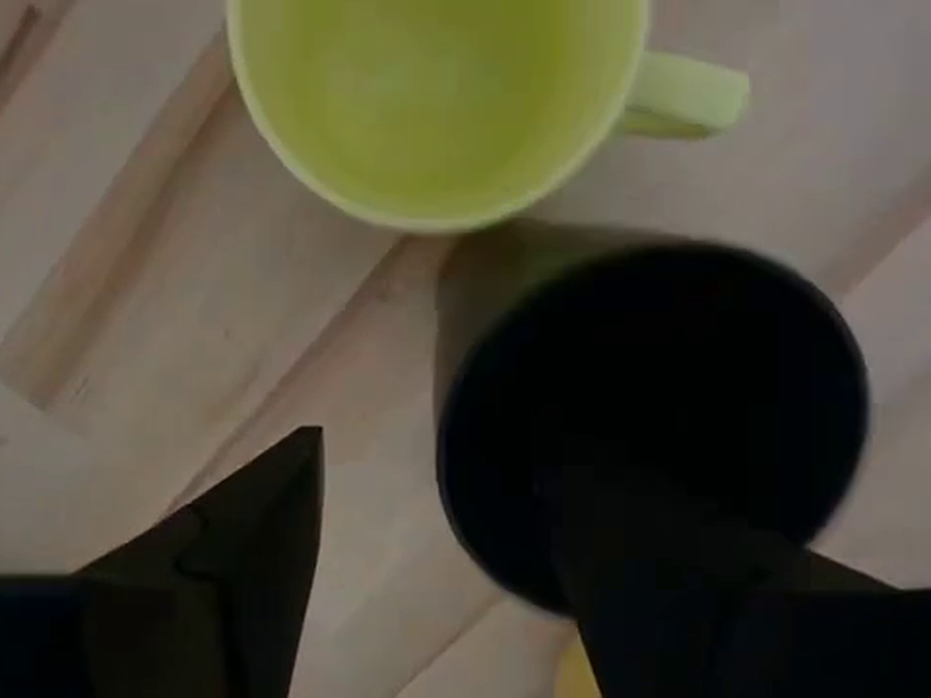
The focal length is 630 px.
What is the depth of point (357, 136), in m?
0.212
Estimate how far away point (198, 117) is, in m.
0.215
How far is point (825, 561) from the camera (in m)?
0.063
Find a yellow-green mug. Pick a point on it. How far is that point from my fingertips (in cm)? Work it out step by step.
Where the fingertips would meet: at (439, 464), depth: about 11.0 cm
Yellow-green mug: at (435, 97), depth: about 20.9 cm
Ahead = object depth - fingertip depth = 20.9 - 11.0 = 9.9 cm
Right of the fingertips: about 0.8 cm
Down from the fingertips: about -10.5 cm
Total distance = sqrt(ahead^2 + right^2 + down^2) = sqrt(9.9^2 + 0.8^2 + (-10.5)^2) = 14.5 cm
